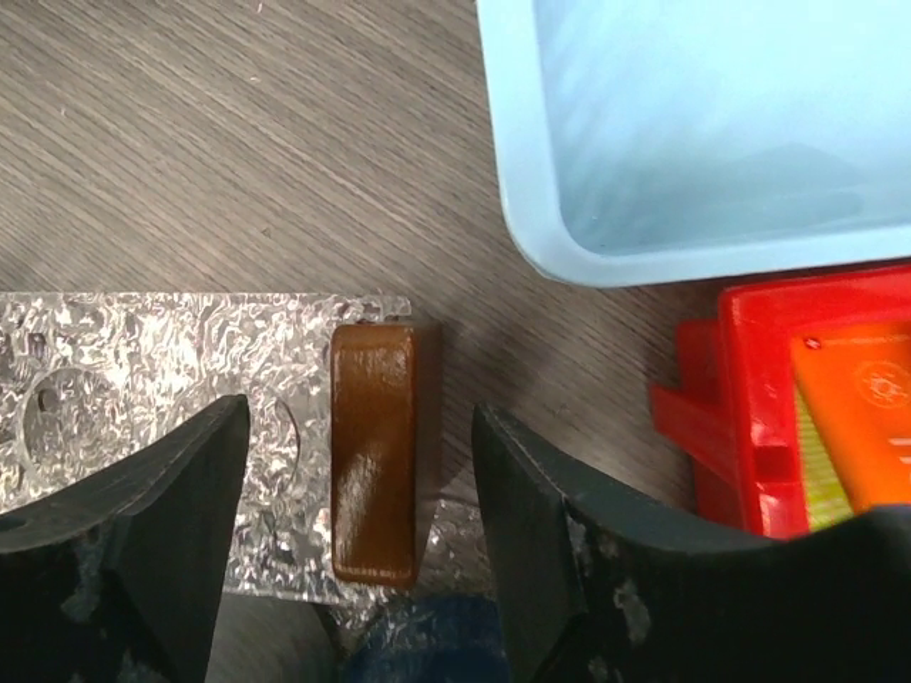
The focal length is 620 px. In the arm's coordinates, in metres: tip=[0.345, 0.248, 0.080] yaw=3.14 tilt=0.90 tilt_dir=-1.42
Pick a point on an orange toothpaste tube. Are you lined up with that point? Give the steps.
Orange toothpaste tube: at (877, 384)
Spot straight below the gripper: (355, 412)
Offset right in the picture ≈ 0.139 m
Offset up in the picture ≈ 0.005 m
Picture right, in the arm's axes = (cos(yaw), sin(yaw)) = (cos(3.14), sin(3.14)) = (-1.000, 0.002)
Picture up, in the arm's axes = (-sin(yaw), cos(yaw)) = (-0.002, -1.000)
Move = offset right × picture right + offset up × picture up = 0.139 × (-1.000, 0.002) + 0.005 × (-0.002, -1.000) = (-0.139, -0.005) m
Goal = tip + move = (0.345, 0.248) + (-0.139, -0.005) = (0.206, 0.243) m
Length of the move = √((-0.139)² + (-0.005)²) = 0.139 m
Lined up (within 0.02 m)? 0.139 ≥ 0.02, so no
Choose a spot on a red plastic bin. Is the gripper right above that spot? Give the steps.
Red plastic bin: at (726, 416)
Spot straight below the gripper: (355, 412)
Offset right in the picture ≈ 0.084 m
Offset up in the picture ≈ 0.000 m
Picture right, in the arm's axes = (cos(yaw), sin(yaw)) = (cos(3.14), sin(3.14)) = (-1.000, 0.002)
Picture up, in the arm's axes = (-sin(yaw), cos(yaw)) = (-0.002, -1.000)
Move = offset right × picture right + offset up × picture up = 0.084 × (-1.000, 0.002) + 0.000 × (-0.002, -1.000) = (-0.084, 0.000) m
Goal = tip + move = (0.345, 0.248) + (-0.084, 0.000) = (0.261, 0.248) m
Length of the move = √((-0.084)² + 0.000²) = 0.084 m
Lined up (within 0.02 m)? 0.084 ≥ 0.02, so no
